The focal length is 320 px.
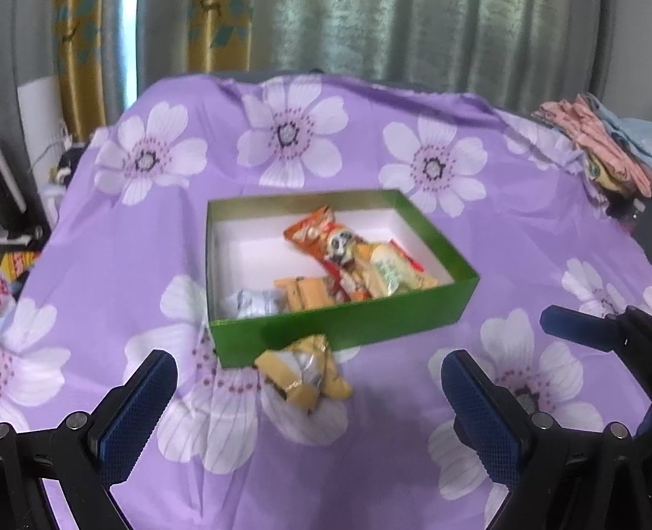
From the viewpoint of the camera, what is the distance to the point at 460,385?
0.093 meters

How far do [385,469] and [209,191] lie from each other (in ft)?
1.645

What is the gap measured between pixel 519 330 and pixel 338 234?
0.850 ft

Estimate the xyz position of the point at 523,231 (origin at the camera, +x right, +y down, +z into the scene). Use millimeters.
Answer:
(377, -61, 523)

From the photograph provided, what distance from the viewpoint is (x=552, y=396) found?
10.48 inches

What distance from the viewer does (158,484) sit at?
17.8cm

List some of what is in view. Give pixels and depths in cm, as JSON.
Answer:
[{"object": "shared green box", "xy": [354, 315], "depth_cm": 27.5}]

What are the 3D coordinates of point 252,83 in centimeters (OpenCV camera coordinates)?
(-13.6, -34.5, 52.8)

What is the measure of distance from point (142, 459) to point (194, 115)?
579mm

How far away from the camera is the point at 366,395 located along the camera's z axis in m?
0.272

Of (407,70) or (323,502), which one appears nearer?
(323,502)

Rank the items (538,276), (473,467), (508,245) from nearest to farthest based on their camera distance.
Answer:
(473,467) → (538,276) → (508,245)

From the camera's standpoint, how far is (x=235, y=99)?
0.528m

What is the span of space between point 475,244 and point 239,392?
409 millimetres

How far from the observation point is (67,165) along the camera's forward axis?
512 millimetres

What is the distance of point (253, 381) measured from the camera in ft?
0.898

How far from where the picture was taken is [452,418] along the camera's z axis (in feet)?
0.832

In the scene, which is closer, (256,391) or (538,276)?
(256,391)
